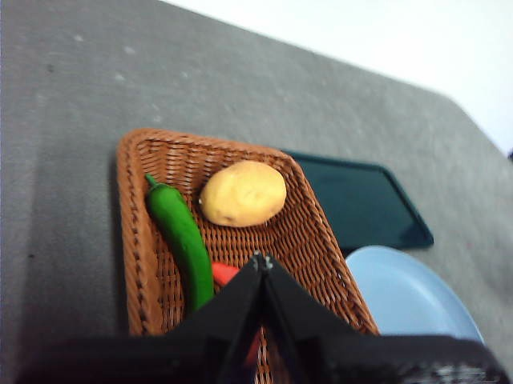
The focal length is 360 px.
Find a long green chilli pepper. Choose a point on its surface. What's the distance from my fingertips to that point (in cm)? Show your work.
Where the fingertips would meet: at (265, 279), depth ≈ 12.3 cm
Long green chilli pepper: at (180, 237), depth ≈ 30.7 cm
Forward = object depth - fingertip depth = 30.7 - 12.3 = 18.4 cm
Right of the fingertips ≈ -7.0 cm
Down from the fingertips ≈ 0.8 cm
Distance = √(forward² + right² + down²) = √(18.4² + (-7.0)² + 0.8²) = 19.7 cm
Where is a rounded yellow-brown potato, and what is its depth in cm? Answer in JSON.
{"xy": [242, 193], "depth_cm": 33.2}
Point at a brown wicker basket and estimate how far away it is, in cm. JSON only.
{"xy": [136, 241], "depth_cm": 26.1}
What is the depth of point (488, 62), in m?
0.98
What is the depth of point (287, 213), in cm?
39.3
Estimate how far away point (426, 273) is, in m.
0.46
